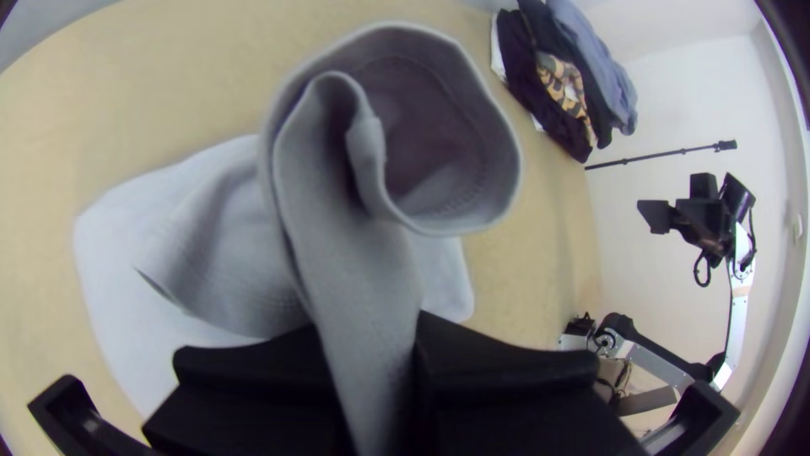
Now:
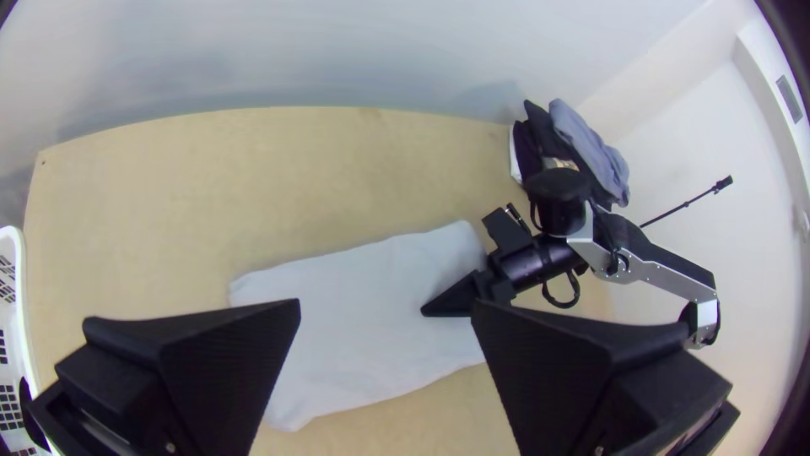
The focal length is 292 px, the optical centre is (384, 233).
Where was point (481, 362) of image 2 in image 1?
hidden
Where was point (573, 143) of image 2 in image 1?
[577, 42]
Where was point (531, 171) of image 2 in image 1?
[518, 65]
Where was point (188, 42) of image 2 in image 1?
out of view
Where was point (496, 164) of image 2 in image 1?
[472, 52]
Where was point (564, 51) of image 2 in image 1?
out of view
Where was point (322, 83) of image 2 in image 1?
out of view
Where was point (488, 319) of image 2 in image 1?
on the gripper
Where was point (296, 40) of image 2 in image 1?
out of view
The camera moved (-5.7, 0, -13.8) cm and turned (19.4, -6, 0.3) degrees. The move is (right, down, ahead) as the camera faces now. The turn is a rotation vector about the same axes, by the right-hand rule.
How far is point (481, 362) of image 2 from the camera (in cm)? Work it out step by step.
Same point in image 1: hidden, so can't triangulate
Estimated depth ≈ 38.3 cm
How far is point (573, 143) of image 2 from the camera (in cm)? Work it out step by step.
Same point in image 1: (577, 42)
Lens distortion: too large to triangulate
Estimated depth ≈ 50.0 cm
